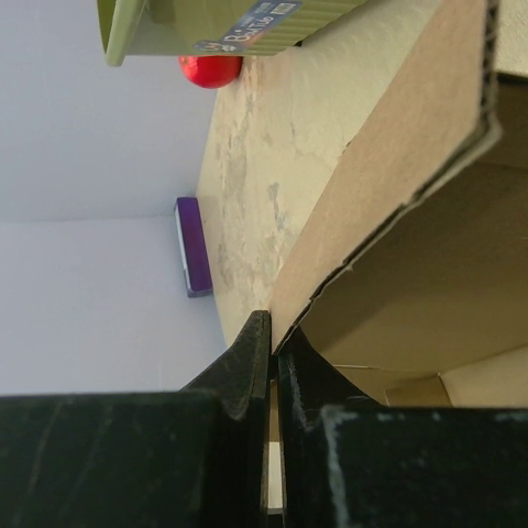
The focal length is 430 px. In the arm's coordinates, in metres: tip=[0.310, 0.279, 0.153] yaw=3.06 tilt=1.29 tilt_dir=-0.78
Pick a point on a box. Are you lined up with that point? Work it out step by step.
Box: pixel (452, 270)
Where the gripper would land if it went straight down: (367, 311)
Gap right in the picture ≈ 0.030 m
Gap up in the picture ≈ 0.022 m
Picture right, in the arm's axes = (cos(yaw), sin(yaw)) = (cos(3.06), sin(3.06)) = (-0.997, 0.082)
Picture up, in the arm's axes = (-sin(yaw), cos(yaw)) = (-0.082, -0.997)
Move = gap right × picture right + gap up × picture up = 0.030 × (-0.997, 0.082) + 0.022 × (-0.082, -0.997) = (-0.032, -0.019) m
Target = tip + move = (0.310, 0.279) + (-0.032, -0.019) = (0.278, 0.260) m
Distance to move = √((-0.032)² + (-0.019)²) = 0.037 m
Lined up (within 0.02 m)? 0.037 ≥ 0.02, so no
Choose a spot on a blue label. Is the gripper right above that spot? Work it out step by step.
Blue label: pixel (246, 35)
Where the gripper would land if it went straight down: (367, 311)
Gap right in the picture ≈ -0.190 m
Gap up in the picture ≈ 0.149 m
Picture right, in the arm's axes = (cos(yaw), sin(yaw)) = (cos(3.06), sin(3.06)) = (-0.997, 0.082)
Picture up, in the arm's axes = (-sin(yaw), cos(yaw)) = (-0.082, -0.997)
Move = gap right × picture right + gap up × picture up = -0.190 × (-0.997, 0.082) + 0.149 × (-0.082, -0.997) = (0.177, -0.164) m
Target = tip + move = (0.310, 0.279) + (0.177, -0.164) = (0.487, 0.115) m
Distance to move = √(0.177² + (-0.164)²) = 0.241 m
Lined up (within 0.02 m)? 0.241 ≥ 0.02, so no
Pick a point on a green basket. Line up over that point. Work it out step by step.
Green basket: pixel (134, 26)
Where the gripper would land if it went straight down: (367, 311)
Gap right in the picture ≈ -0.156 m
Gap up in the picture ≈ 0.137 m
Picture right, in the arm's axes = (cos(yaw), sin(yaw)) = (cos(3.06), sin(3.06)) = (-0.997, 0.082)
Picture up, in the arm's axes = (-sin(yaw), cos(yaw)) = (-0.082, -0.997)
Move = gap right × picture right + gap up × picture up = -0.156 × (-0.997, 0.082) + 0.137 × (-0.082, -0.997) = (0.144, -0.149) m
Target = tip + move = (0.310, 0.279) + (0.144, -0.149) = (0.454, 0.130) m
Distance to move = √(0.144² + (-0.149)²) = 0.207 m
Lined up to begin with (within 0.02 m)? 0.207 ≥ 0.02, so no
